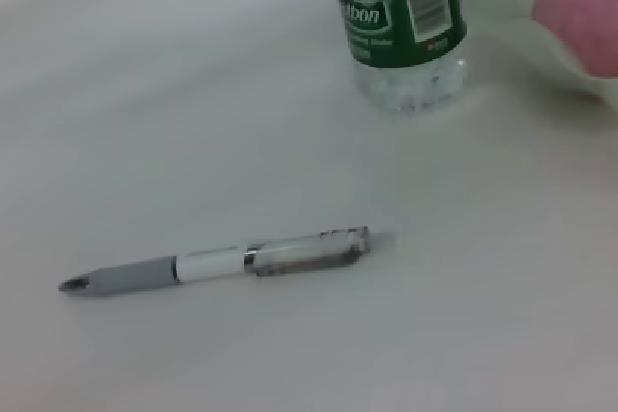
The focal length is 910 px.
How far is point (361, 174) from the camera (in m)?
0.43
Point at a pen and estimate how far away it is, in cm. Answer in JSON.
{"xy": [338, 247], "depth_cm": 38.2}
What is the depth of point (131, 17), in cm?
64.5
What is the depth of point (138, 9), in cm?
65.2
